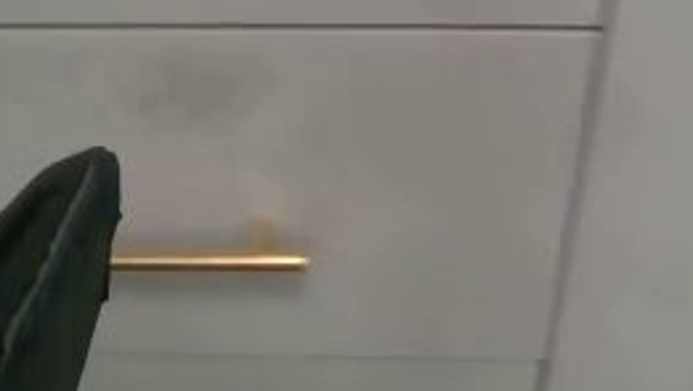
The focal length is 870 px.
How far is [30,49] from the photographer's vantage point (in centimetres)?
37.3

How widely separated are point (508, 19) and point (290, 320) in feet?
0.76

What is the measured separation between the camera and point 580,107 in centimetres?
37.9

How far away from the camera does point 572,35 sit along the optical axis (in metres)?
0.35

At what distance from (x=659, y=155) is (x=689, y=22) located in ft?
0.24

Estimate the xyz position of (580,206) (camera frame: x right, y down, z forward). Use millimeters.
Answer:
(116, 5, 424)

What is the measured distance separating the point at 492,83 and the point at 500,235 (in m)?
0.10

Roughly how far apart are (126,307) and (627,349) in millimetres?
297

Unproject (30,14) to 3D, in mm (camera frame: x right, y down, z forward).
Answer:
(-130, -75, 362)

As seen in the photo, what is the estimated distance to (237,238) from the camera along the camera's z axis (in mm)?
453

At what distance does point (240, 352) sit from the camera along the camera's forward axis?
52.9cm

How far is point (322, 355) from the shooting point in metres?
0.53

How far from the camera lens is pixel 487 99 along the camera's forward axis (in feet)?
1.24

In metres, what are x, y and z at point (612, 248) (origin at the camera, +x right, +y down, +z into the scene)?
(0.139, 0.028, 0.446)

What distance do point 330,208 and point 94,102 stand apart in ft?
0.40

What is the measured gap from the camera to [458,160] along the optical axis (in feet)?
1.33

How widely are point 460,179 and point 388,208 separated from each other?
0.04 meters

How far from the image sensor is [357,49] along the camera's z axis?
0.36 meters
